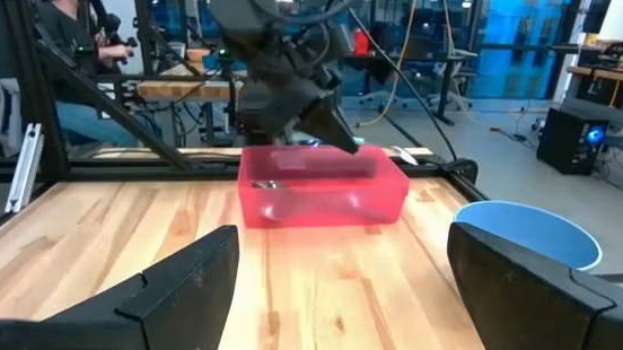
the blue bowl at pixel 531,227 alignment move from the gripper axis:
10 inches to the right, 6 inches down.
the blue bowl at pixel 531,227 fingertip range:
17 inches.
